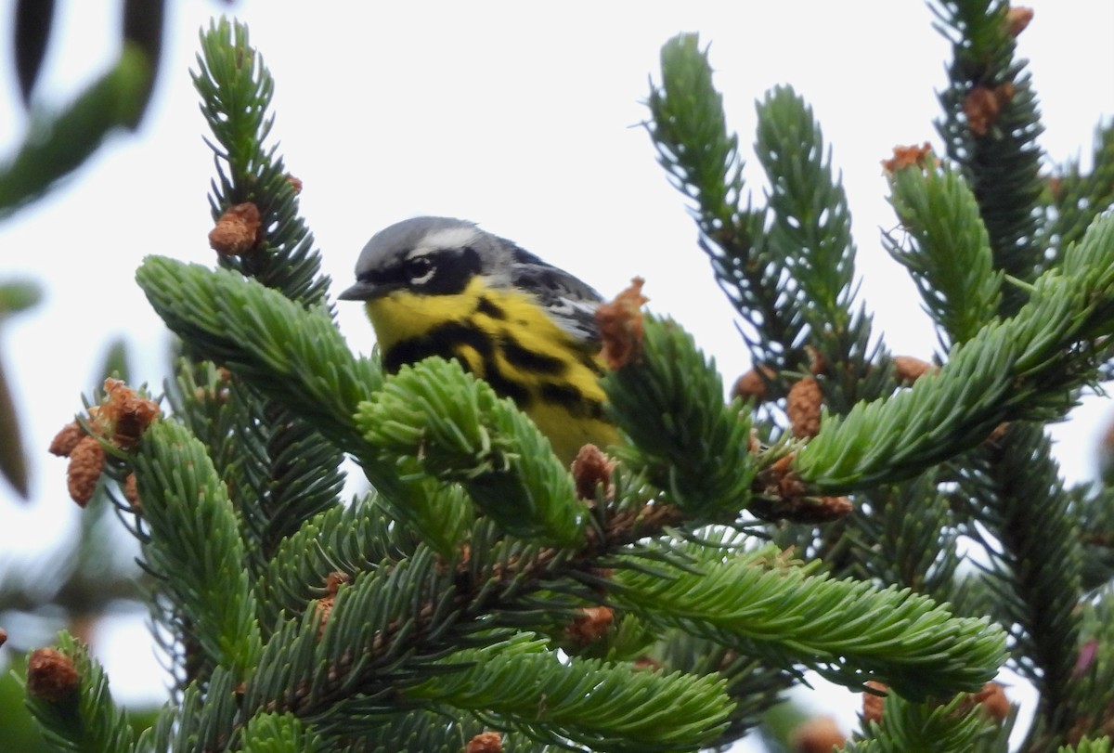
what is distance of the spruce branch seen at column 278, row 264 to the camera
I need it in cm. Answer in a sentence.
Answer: The distance from the camera to the spruce branch seen at column 278, row 264 is 36 centimeters.
